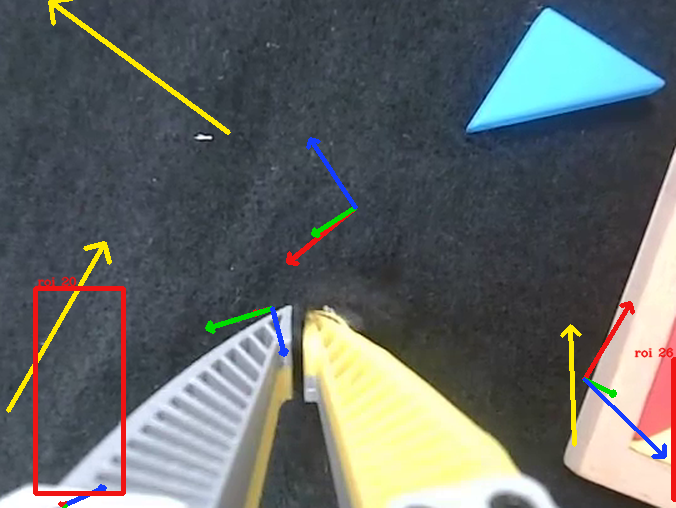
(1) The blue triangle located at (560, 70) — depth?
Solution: 0.137 meters
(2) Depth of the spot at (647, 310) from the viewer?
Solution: 0.135 meters
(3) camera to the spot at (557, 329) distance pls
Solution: 0.142 meters
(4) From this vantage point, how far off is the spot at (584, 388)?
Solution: 0.141 meters
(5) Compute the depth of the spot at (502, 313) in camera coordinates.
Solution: 0.142 meters
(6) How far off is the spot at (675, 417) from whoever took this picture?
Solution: 0.133 meters
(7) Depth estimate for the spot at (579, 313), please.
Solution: 0.142 meters
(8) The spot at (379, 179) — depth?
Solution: 0.143 meters
